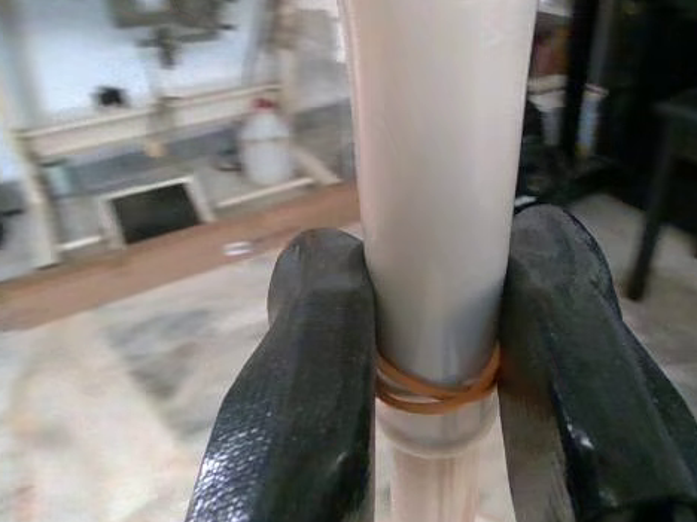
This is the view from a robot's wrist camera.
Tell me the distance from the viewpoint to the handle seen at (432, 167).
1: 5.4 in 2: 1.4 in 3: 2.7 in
3

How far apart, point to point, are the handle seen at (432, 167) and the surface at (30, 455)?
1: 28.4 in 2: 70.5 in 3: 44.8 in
3

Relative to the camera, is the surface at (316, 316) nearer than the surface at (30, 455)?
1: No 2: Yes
2

